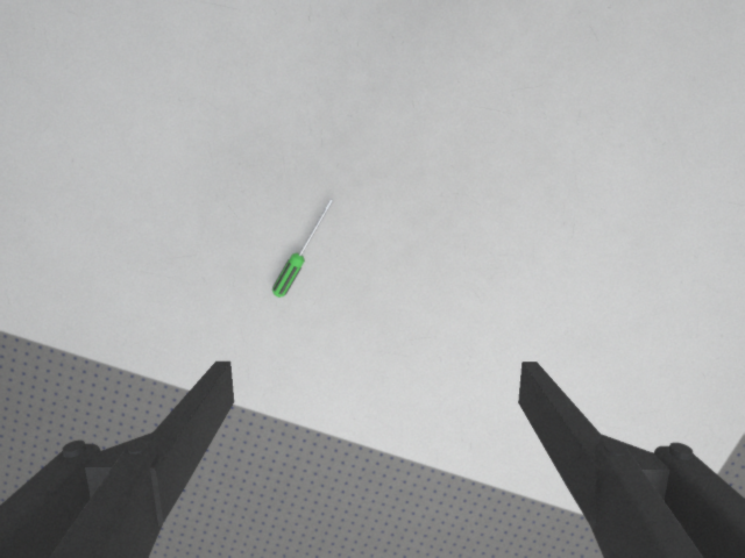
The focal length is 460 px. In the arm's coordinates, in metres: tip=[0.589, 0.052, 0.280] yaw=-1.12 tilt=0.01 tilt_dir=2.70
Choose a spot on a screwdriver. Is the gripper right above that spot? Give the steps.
Screwdriver: pixel (295, 263)
Spot straight below the gripper: (378, 237)
Gap right in the picture ≈ -0.077 m
Gap up in the picture ≈ -0.022 m
Picture right, in the arm's axes = (cos(yaw), sin(yaw)) = (cos(-1.12), sin(-1.12)) = (0.436, -0.900)
Picture up, in the arm's axes = (-sin(yaw), cos(yaw)) = (0.900, 0.436)
Move = gap right * picture right + gap up * picture up = -0.077 * (0.436, -0.900) + (-0.022) * (0.900, 0.436) = (-0.053, 0.060) m
Target = tip + move = (0.589, 0.052) + (-0.053, 0.060) = (0.536, 0.112) m
Distance to move = sqrt((-0.053)^2 + 0.060^2) = 0.080 m
Lined up (within 0.02 m)? 0.080 >= 0.02, so no
